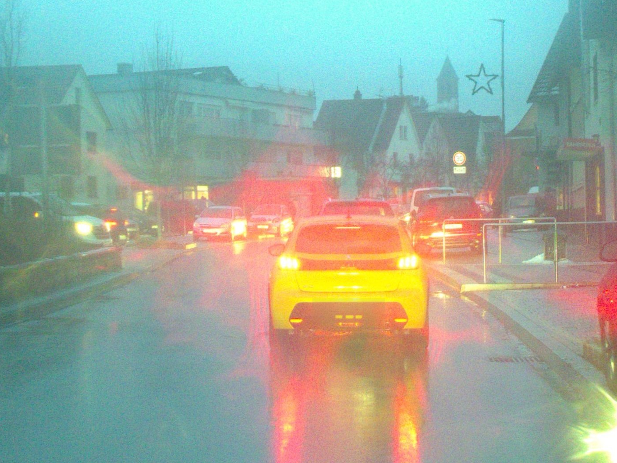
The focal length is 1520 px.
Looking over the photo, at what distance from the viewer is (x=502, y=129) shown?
224 ft

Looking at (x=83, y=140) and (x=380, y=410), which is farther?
(x=83, y=140)

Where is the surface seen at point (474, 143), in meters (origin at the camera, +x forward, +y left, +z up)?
(68.47, -7.48, 3.93)

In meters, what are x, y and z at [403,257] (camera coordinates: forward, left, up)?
(15.58, -0.97, -0.27)

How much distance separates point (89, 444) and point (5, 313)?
1113 cm

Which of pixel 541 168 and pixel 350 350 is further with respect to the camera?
pixel 541 168

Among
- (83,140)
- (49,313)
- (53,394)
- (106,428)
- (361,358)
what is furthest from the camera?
(83,140)

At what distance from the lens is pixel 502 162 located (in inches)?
2690

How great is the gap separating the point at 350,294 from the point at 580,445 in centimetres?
583

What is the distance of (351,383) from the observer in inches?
605

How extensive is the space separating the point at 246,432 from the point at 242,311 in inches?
209

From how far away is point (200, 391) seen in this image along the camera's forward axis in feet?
41.1

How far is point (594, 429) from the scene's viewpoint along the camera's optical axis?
410 inches

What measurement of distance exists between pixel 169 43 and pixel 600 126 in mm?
17152

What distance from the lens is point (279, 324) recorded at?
15.4 meters

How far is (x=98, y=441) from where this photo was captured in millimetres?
9790

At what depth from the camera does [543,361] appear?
1516cm

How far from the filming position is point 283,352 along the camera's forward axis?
609 inches

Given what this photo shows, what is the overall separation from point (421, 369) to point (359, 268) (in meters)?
1.19

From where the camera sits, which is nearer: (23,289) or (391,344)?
(391,344)

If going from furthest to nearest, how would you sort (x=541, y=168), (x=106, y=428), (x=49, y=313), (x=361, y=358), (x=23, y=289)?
(x=541, y=168) > (x=23, y=289) > (x=49, y=313) > (x=361, y=358) > (x=106, y=428)

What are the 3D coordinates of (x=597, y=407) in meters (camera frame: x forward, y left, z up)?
(11.60, -2.22, -1.34)

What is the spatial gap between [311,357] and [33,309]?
24.1ft
